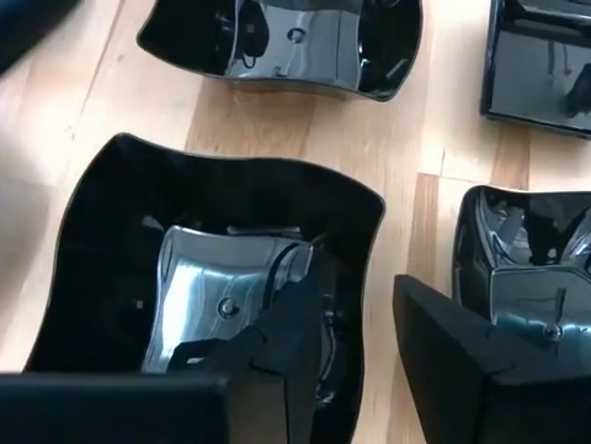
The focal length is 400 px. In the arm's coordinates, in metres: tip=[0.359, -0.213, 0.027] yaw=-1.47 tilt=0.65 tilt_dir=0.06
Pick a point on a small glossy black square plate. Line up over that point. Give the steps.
Small glossy black square plate: at (565, 84)
Going straight down, the gripper lands at: (353, 304)
Offset right in the image ≈ 0.087 m
Offset up in the image ≈ 0.087 m
Image right, in the arm's axes = (cos(yaw), sin(yaw)) = (cos(-1.47), sin(-1.47)) = (0.101, -0.995)
Image up, in the arm's axes = (-sin(yaw), cos(yaw)) = (0.995, 0.101)
Move = offset right · image right + offset up · image up = 0.087 · (0.101, -0.995) + 0.087 · (0.995, 0.101) = (0.095, -0.078) m
Goal = tip + move = (0.359, -0.213) + (0.095, -0.078) = (0.454, -0.291) m
Length of the move = √(0.095² + (-0.078)²) = 0.123 m
Lined up to begin with (within 0.02 m)? 0.123 ≥ 0.02, so no
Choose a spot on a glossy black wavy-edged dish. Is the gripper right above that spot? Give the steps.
Glossy black wavy-edged dish: at (303, 45)
Going straight down, the gripper lands at: (353, 304)
Offset right in the image ≈ -0.018 m
Offset up in the image ≈ 0.105 m
Image right, in the arm's axes = (cos(yaw), sin(yaw)) = (cos(-1.47), sin(-1.47)) = (0.101, -0.995)
Image up, in the arm's axes = (-sin(yaw), cos(yaw)) = (0.995, 0.101)
Move = offset right · image right + offset up · image up = -0.018 · (0.101, -0.995) + 0.105 · (0.995, 0.101) = (0.103, 0.029) m
Goal = tip + move = (0.359, -0.213) + (0.103, 0.029) = (0.462, -0.184) m
Length of the move = √(0.103² + 0.029²) = 0.107 m
Lined up (within 0.02 m)? 0.107 ≥ 0.02, so no
